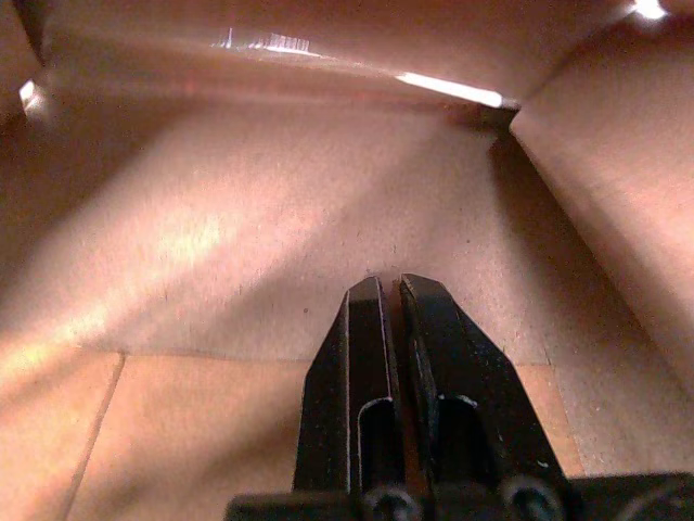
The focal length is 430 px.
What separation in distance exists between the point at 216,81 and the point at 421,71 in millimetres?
63

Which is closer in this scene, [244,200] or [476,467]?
[476,467]

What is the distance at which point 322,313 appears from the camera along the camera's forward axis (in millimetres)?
103

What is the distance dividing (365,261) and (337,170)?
0.03 metres

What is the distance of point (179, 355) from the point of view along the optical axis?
0.10 meters

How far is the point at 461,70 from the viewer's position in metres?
0.12

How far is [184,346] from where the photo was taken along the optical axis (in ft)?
0.32

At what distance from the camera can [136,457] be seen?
0.09 meters

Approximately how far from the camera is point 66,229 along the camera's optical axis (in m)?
0.11

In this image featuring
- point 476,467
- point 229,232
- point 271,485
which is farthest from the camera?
point 229,232

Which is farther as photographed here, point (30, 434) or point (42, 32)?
point (42, 32)

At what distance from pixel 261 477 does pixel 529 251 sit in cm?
8.5

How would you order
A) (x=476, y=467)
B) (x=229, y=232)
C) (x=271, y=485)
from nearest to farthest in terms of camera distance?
(x=476, y=467), (x=271, y=485), (x=229, y=232)

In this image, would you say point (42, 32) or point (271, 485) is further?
point (42, 32)

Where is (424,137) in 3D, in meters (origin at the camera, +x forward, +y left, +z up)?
(0.131, -0.025, 0.038)

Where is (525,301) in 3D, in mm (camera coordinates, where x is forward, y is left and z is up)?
(106, -46, -10)

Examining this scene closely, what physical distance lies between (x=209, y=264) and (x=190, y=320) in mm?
15

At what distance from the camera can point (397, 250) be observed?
4.43 inches

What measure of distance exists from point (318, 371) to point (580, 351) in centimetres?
6.7

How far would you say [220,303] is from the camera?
10.4 cm

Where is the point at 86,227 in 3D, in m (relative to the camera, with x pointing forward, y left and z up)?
(0.112, 0.068, 0.009)

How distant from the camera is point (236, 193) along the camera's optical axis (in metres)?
0.12

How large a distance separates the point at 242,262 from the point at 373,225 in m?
0.04
